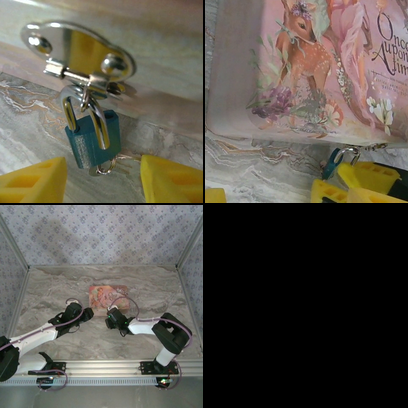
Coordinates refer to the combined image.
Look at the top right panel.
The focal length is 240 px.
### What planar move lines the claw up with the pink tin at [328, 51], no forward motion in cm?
3.1 to the right and 3.7 up

